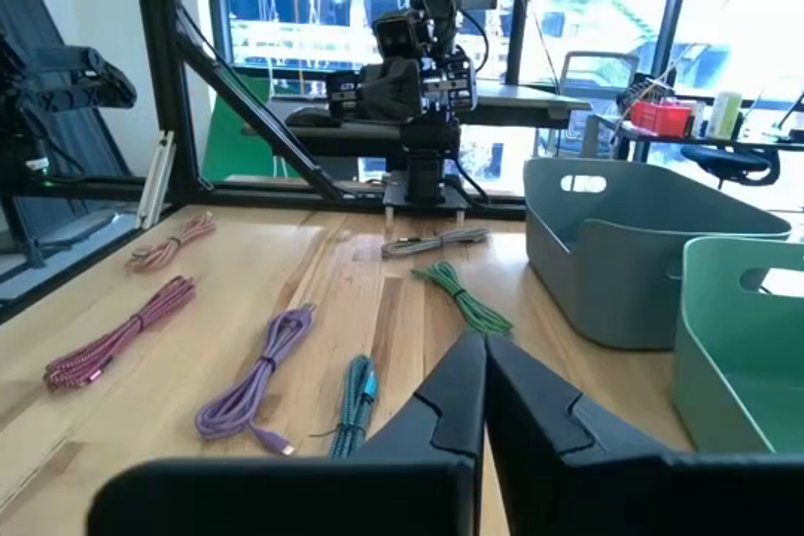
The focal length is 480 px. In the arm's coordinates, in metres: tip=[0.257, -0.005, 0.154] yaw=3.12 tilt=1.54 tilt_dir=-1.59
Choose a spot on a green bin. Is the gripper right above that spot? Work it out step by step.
Green bin: at (792, 381)
Spot straight below the gripper: below the picture
Gap right in the picture ≈ 0.288 m
Gap up in the picture ≈ 0.238 m
Picture right, in the arm's axes = (cos(yaw), sin(yaw)) = (cos(3.12), sin(3.12)) = (-1.000, 0.022)
Picture up, in the arm's axes = (-sin(yaw), cos(yaw)) = (-0.022, -1.000)
Move = gap right * picture right + gap up * picture up = 0.288 * (-1.000, 0.022) + 0.238 * (-0.022, -1.000) = (-0.293, -0.232) m
Target = tip + move = (0.257, -0.005) + (-0.293, -0.232) = (-0.036, -0.237) m
Length of the move = sqrt((-0.293)^2 + (-0.232)^2) = 0.374 m
Lined up (within 0.02 m)? 0.374 >= 0.02, so no
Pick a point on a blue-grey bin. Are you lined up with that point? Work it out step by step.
Blue-grey bin: at (606, 235)
Spot straight below the gripper: below the picture
Gap right in the picture ≈ 0.124 m
Gap up in the picture ≈ 0.276 m
Picture right, in the arm's axes = (cos(yaw), sin(yaw)) = (cos(3.12), sin(3.12)) = (-1.000, 0.022)
Picture up, in the arm's axes = (-sin(yaw), cos(yaw)) = (-0.022, -1.000)
Move = gap right * picture right + gap up * picture up = 0.124 * (-1.000, 0.022) + 0.276 * (-0.022, -1.000) = (-0.130, -0.273) m
Target = tip + move = (0.257, -0.005) + (-0.130, -0.273) = (0.127, -0.278) m
Length of the move = sqrt((-0.130)^2 + (-0.273)^2) = 0.302 m
Lined up (within 0.02 m)? 0.302 >= 0.02, so no
